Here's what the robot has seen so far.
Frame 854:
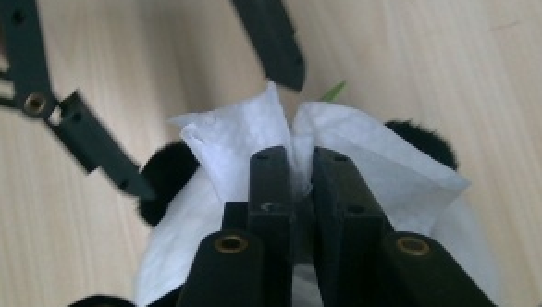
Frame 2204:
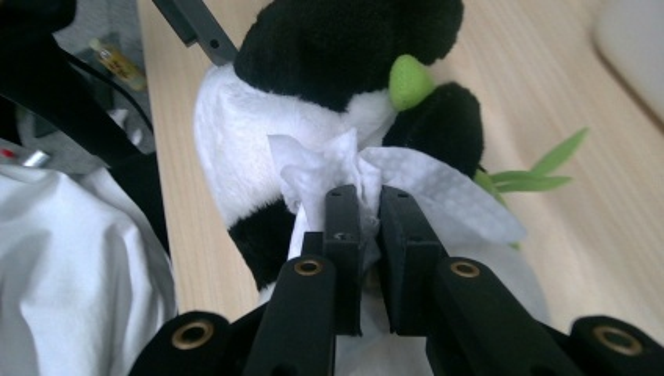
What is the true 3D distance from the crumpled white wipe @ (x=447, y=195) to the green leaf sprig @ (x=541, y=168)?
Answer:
Approx. 6.2 in.
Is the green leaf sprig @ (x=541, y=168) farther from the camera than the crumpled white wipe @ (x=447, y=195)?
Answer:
Yes.
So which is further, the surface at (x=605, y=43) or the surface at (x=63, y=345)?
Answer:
The surface at (x=63, y=345).
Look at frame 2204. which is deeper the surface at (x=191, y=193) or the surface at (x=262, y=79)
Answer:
The surface at (x=191, y=193).
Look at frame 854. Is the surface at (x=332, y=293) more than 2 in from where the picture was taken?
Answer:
Yes.
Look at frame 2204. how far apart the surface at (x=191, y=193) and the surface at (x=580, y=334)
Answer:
Approx. 10.2 in.
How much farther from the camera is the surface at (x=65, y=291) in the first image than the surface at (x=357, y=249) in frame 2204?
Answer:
5.8 in.
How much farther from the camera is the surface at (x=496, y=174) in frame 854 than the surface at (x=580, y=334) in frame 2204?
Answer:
6.9 in.
